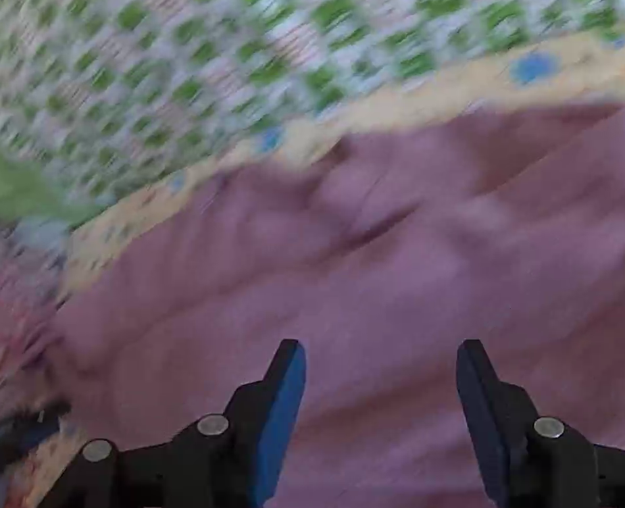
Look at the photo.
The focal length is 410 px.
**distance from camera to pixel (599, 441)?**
around 12.1 cm

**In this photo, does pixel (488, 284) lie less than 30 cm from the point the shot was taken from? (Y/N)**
Y

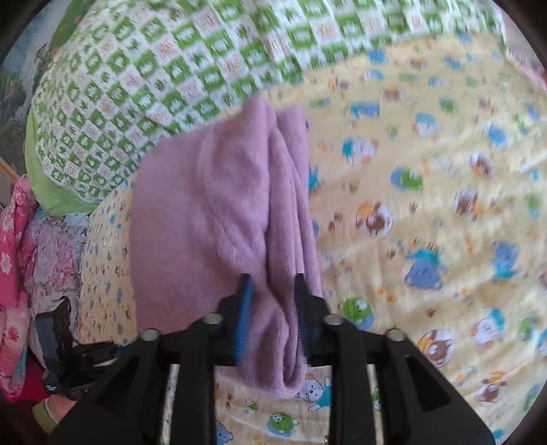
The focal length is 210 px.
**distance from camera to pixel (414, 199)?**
around 14.3 cm

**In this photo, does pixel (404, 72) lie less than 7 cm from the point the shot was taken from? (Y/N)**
N

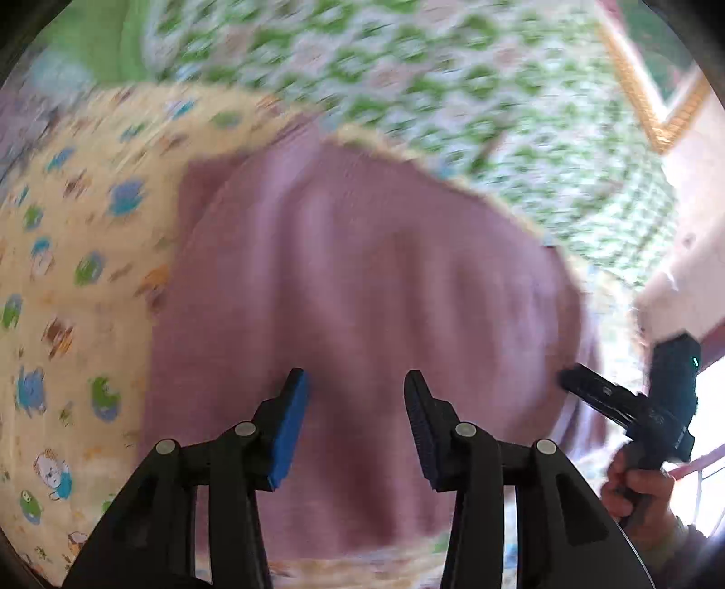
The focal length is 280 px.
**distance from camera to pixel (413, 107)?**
around 23.7 cm

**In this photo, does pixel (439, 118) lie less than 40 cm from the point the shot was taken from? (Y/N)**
Y

